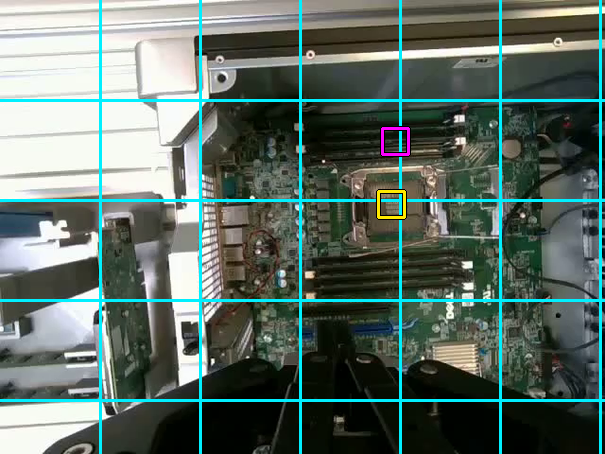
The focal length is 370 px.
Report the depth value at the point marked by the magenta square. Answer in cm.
About 35.5 centimeters.
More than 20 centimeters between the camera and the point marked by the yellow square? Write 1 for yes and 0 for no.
1
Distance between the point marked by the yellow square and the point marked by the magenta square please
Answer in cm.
Straight line: 6.1 centimeters.
